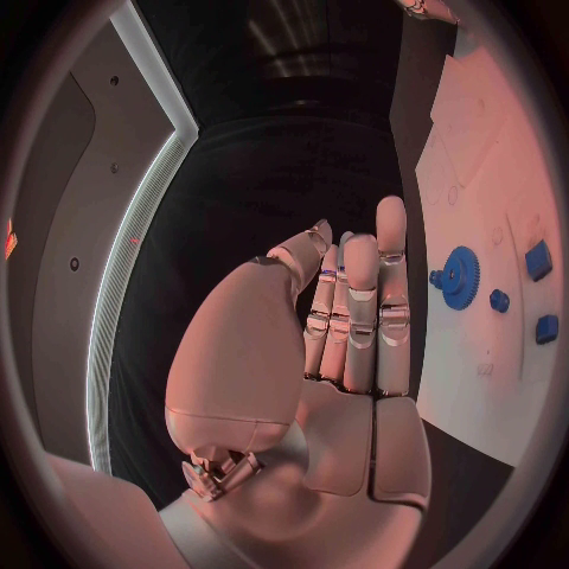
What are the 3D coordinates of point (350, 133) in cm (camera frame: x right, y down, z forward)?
(38.8, -74.5, 76.9)

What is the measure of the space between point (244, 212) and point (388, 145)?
2.892ft

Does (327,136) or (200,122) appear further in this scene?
(200,122)

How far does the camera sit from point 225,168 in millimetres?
953

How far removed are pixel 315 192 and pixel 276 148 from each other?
1.401 feet

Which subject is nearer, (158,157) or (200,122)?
(158,157)

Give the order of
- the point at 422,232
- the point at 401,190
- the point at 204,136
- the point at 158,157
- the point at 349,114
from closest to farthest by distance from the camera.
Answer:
the point at 422,232
the point at 401,190
the point at 349,114
the point at 158,157
the point at 204,136

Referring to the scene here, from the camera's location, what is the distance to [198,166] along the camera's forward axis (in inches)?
42.79

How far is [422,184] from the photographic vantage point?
236 millimetres

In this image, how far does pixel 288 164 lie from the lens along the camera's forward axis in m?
0.81

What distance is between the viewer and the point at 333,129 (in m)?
0.81

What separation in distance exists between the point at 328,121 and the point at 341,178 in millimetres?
480

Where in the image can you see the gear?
(459, 276)

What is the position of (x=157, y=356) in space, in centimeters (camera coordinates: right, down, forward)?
(-72.7, 31.7, 69.7)

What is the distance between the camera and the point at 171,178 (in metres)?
1.18

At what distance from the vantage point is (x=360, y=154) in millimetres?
708

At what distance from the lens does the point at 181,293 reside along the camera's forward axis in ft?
2.47

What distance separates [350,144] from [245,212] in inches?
26.52
